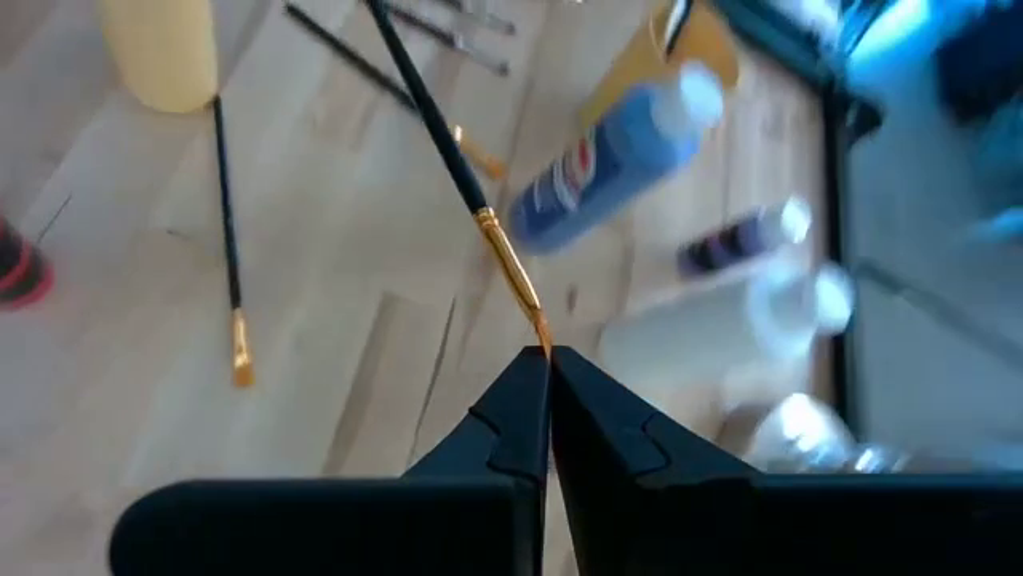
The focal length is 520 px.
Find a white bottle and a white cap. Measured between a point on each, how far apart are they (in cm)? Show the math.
White bottle: pixel (752, 322), depth ≈ 25.8 cm
White cap: pixel (688, 111), depth ≈ 24.3 cm
Gap across the image ≈ 10.6 cm
Depth gap = 25.8 − 24.3 = 1.5 cm
Total distance = √(gap across the image² + depth gap²) = √(10.6² + 1.5²) = 10.7 cm
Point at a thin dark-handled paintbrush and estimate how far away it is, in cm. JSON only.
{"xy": [240, 338], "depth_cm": 27.8}
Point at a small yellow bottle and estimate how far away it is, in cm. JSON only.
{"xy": [157, 31], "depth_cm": 23.8}
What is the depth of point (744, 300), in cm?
26.2
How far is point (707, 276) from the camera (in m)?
0.43
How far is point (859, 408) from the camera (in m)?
0.45
